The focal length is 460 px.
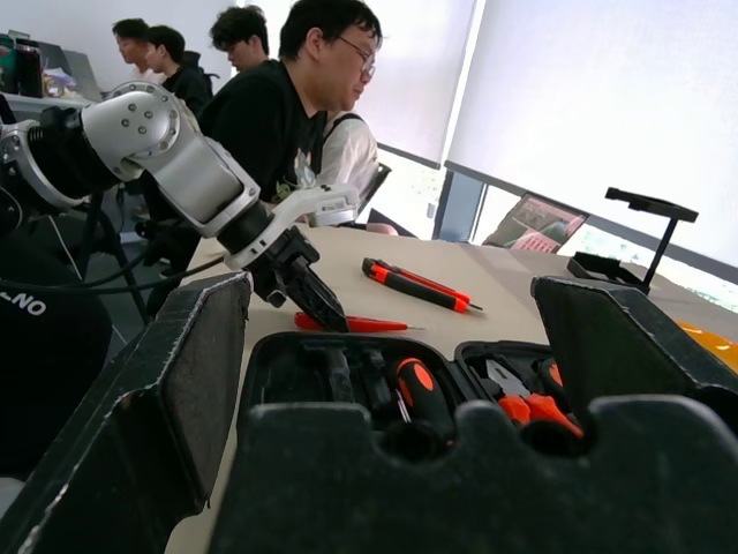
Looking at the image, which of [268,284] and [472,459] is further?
[268,284]

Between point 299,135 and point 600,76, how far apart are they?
758mm

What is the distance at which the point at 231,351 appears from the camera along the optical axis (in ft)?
0.286

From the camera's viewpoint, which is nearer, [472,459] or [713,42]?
[472,459]

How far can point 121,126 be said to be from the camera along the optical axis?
30.5 cm

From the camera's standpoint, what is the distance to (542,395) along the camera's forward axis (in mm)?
331

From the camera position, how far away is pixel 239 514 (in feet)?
0.136

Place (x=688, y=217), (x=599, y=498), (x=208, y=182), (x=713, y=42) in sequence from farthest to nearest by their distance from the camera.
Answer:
(x=713, y=42)
(x=688, y=217)
(x=208, y=182)
(x=599, y=498)

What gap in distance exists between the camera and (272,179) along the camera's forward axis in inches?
39.14

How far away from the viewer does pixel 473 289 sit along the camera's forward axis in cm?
58.2

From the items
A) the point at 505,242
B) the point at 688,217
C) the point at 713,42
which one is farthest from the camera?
the point at 505,242

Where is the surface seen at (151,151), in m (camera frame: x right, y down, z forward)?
(-0.148, -0.087, 0.314)

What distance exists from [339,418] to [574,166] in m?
1.266

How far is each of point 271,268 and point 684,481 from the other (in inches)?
13.22

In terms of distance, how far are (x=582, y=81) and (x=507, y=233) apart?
438 millimetres

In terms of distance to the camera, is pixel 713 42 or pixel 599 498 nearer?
pixel 599 498

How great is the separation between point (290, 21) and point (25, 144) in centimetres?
77.2

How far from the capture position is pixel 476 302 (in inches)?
21.27

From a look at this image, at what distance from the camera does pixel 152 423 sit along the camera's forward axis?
59mm

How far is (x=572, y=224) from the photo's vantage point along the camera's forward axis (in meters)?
0.963

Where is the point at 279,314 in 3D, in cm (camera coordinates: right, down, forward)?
(-7.8, 3.5, 41.9)

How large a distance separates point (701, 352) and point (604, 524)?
3.5 cm

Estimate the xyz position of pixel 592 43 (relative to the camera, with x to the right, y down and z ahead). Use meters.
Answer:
(0.577, -0.591, 1.143)
